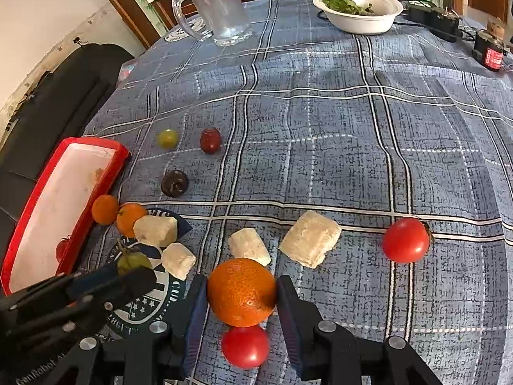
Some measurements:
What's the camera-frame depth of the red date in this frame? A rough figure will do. 0.24 metres
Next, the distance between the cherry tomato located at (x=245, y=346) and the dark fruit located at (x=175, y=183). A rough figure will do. 0.16 metres
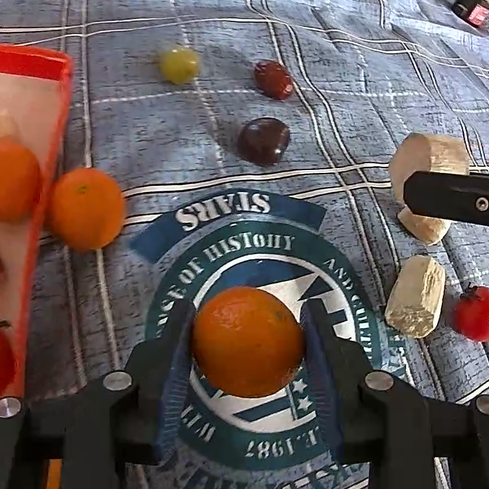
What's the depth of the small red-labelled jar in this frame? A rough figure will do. 0.45 metres
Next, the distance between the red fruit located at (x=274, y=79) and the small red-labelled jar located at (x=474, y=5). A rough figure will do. 0.47 metres
